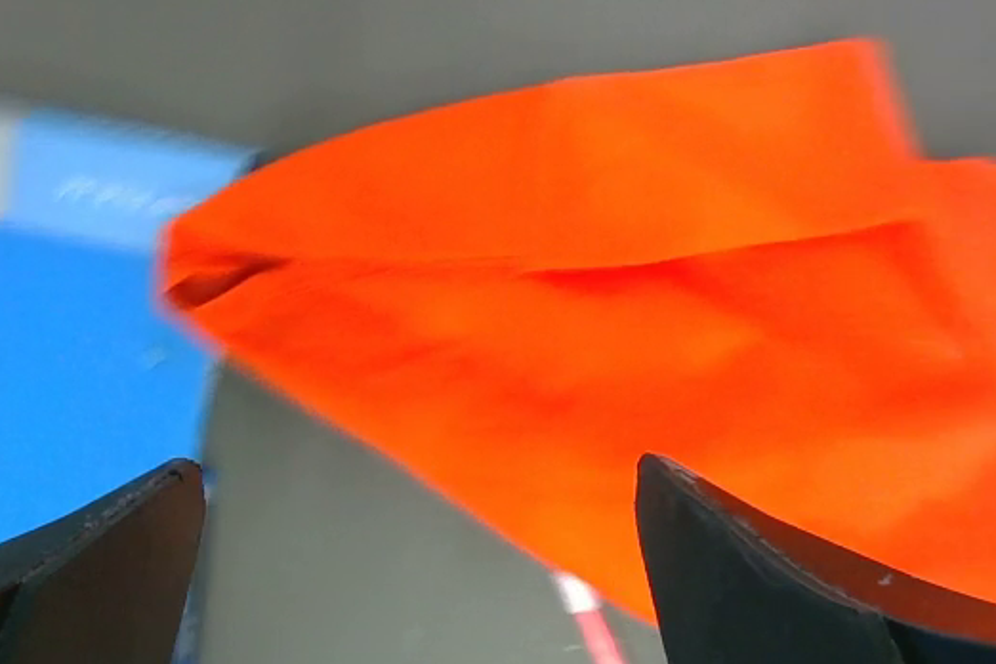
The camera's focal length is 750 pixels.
lateral correction for the orange cloth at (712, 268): right
TCP to the orange cloth along tool axis (centimeters): 11.2
